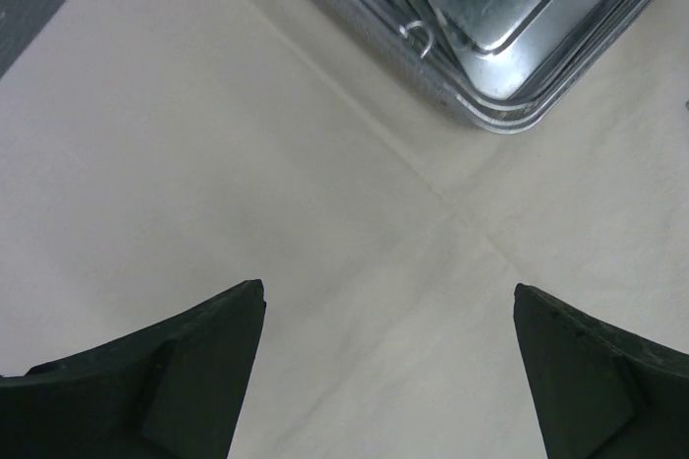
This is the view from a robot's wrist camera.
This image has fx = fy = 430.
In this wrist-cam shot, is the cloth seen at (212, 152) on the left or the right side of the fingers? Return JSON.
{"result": "left"}
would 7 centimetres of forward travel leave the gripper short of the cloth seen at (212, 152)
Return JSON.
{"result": true}
